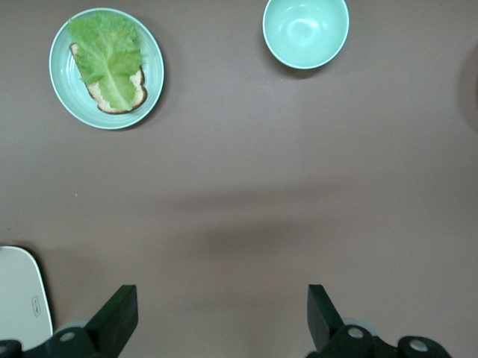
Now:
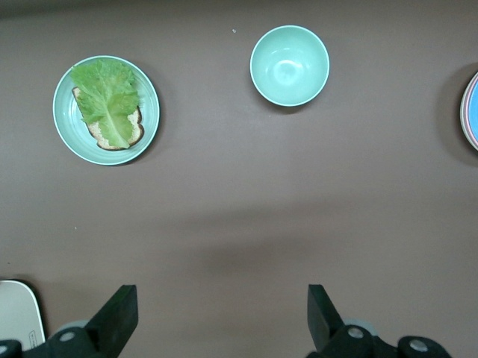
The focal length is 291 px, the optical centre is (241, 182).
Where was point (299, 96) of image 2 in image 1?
[313, 59]
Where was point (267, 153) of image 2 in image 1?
[277, 120]
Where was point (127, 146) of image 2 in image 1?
[129, 109]
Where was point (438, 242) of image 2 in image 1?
[451, 219]
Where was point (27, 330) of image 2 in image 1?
[29, 296]
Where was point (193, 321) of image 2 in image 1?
[196, 291]
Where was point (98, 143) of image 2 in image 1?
[98, 105]
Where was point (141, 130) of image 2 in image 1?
[144, 93]
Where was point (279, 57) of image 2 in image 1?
[294, 15]
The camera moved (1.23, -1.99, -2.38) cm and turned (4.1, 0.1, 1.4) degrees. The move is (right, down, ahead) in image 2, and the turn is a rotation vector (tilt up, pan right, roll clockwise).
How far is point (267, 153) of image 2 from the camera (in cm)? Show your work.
Same point in image 1: (277, 120)
Lens distortion: small
Without the rotation = (277, 120) rotated by (-4.1, -0.1, -1.4) degrees = (275, 141)
Shift in y = 141 - 153 = -12 px
Pixels from centre = 141 - 182 = -41 px
Depth = (focal length × move down - pixels from centre × move ahead) / shift = (291 × (-1.99) - (-41) × (-2.38)) / (-12) = (-579.09 - 97.58) / (-12) = -676.67 / (-12) = 56.4 cm
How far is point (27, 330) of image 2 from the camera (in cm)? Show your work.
Same point in image 1: (29, 296)
Lens distortion: small
Without the rotation = (29, 296) rotated by (-4.1, -0.1, -1.4) degrees = (25, 326)
Shift in y = 326 - 330 = -4 px, too small to triangulate
Estimated depth ≈ 59.1 cm
